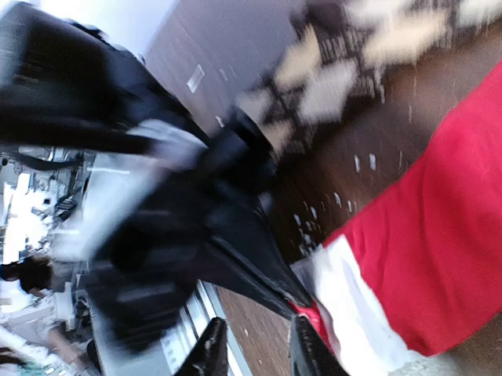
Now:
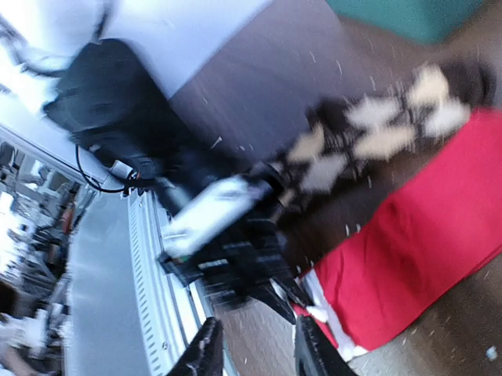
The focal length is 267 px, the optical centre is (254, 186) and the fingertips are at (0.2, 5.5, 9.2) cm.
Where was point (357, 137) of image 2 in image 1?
[364, 37]
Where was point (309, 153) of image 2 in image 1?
[303, 69]
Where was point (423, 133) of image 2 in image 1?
[458, 20]
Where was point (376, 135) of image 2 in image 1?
[392, 29]
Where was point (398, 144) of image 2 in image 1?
[426, 38]
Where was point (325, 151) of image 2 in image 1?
[324, 63]
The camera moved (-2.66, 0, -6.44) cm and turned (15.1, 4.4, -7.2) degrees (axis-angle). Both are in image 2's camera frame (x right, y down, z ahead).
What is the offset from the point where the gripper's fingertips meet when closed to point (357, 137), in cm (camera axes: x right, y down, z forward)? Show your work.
Same point in image 1: (364, 37)
Lens distortion: too large to triangulate
Estimated depth ≈ 22.7 cm
Right of the camera ≈ 9.3 cm
Down from the camera ≈ -4.4 cm
Offset = (right, down, depth) − fingertips = (9.3, -4.4, 22.7) − (0.2, 5.5, 9.2) = (9.1, -9.9, 13.5) cm
Between the fingers? no
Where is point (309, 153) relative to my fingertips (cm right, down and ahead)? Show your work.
Same point in image 1: (303, 69)
Lens distortion: too large to triangulate
Estimated depth ≈ 25.9 cm
Right of the camera = (x − centre x) × depth / focal length = (309 − 254) × 25.9 / 267 = 5.3 cm
Down from the camera = (y − centre y) × depth / focal length = (153 − 186) × 25.9 / 267 = -3.2 cm
Offset = (right, down, depth) − fingertips = (5.3, -3.2, 25.9) − (0.2, 5.5, 9.2) = (5.1, -8.7, 16.7) cm
Between the fingers? no
